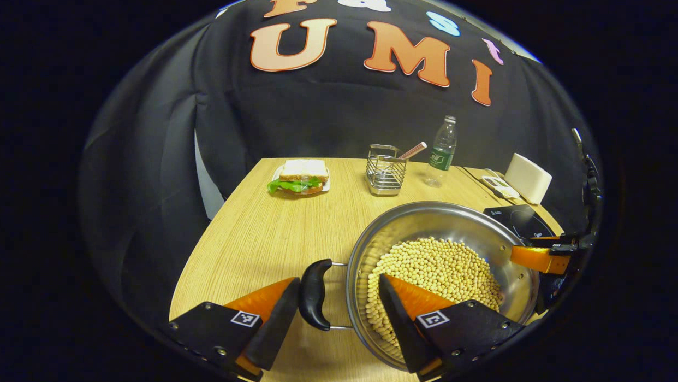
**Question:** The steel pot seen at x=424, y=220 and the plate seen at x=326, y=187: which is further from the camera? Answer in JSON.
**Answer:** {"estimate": "plate"}

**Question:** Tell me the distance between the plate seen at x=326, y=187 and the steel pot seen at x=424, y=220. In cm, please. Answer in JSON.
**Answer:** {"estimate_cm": 22.3}

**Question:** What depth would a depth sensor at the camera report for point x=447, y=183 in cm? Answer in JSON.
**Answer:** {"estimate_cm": 46.7}

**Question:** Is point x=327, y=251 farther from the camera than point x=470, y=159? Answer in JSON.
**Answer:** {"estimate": false}

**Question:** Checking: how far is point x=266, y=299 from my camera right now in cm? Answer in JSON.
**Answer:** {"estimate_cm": 9.4}

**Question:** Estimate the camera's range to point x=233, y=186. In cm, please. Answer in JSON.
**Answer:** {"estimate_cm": 67.5}

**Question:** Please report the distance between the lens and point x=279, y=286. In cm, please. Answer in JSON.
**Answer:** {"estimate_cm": 11.8}

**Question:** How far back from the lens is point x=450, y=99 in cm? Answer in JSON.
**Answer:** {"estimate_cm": 52.0}

